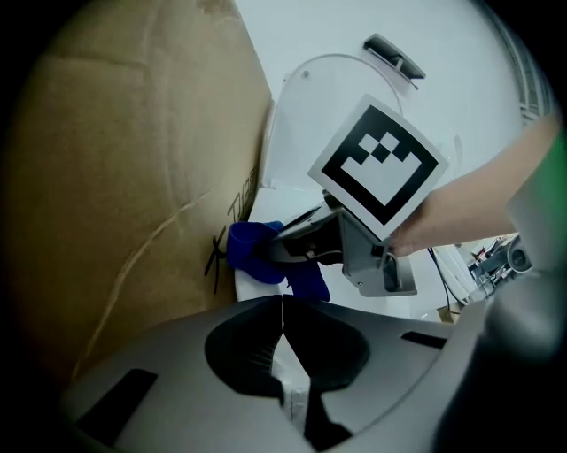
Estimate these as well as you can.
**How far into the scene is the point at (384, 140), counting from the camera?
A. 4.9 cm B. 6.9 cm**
B

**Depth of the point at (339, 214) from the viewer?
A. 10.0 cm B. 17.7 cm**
A

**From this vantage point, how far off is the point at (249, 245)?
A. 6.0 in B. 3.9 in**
A

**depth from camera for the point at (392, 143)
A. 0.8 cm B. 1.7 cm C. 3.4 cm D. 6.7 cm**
D

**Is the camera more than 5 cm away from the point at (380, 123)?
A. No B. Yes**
B

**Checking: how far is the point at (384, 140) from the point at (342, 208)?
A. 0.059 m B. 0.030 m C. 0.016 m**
A

